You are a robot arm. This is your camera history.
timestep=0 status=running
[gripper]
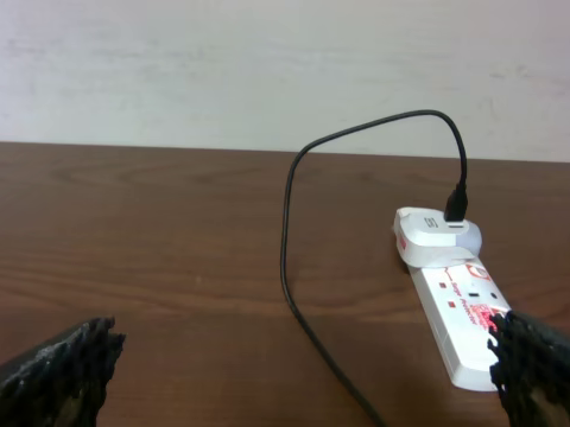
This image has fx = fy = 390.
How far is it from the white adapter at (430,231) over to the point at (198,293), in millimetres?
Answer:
approx. 212 mm
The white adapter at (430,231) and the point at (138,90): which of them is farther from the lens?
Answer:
the point at (138,90)
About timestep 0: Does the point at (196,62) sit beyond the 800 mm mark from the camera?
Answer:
no
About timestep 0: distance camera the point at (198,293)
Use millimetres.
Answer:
approx. 342 mm
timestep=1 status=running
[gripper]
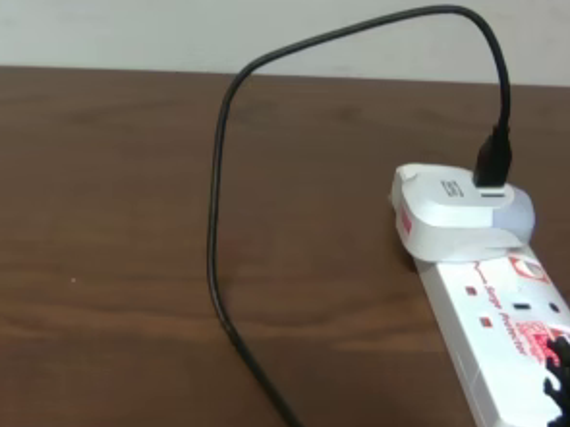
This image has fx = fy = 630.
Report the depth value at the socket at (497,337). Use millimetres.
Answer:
approx. 312 mm
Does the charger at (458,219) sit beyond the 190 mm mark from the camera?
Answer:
yes
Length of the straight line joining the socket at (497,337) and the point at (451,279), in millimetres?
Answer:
approx. 42 mm
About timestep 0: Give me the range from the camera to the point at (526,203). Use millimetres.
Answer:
approx. 482 mm
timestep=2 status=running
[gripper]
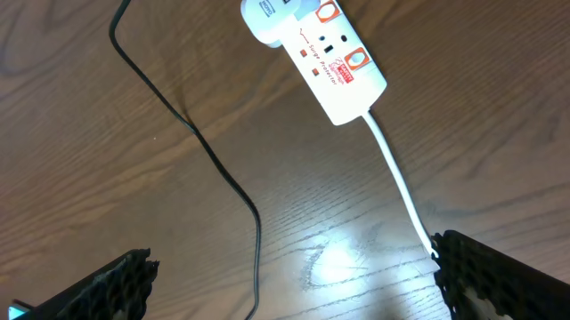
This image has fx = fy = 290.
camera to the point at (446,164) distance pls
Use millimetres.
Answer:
approx. 300 mm
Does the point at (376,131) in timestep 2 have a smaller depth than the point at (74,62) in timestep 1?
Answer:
yes
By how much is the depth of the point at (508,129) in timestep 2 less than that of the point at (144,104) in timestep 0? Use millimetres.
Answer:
308 mm
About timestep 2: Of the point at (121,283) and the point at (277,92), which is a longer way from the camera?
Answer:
the point at (277,92)
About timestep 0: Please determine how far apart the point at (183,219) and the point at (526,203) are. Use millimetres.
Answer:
approx. 428 mm
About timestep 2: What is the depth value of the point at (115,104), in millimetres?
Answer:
approx. 373 mm
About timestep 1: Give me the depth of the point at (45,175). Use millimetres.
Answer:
approx. 436 mm
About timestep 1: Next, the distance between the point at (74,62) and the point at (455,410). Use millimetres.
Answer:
approx. 471 mm
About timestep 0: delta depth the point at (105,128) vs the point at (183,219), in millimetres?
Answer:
approx. 169 mm
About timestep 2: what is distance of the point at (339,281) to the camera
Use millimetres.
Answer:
approx. 349 mm
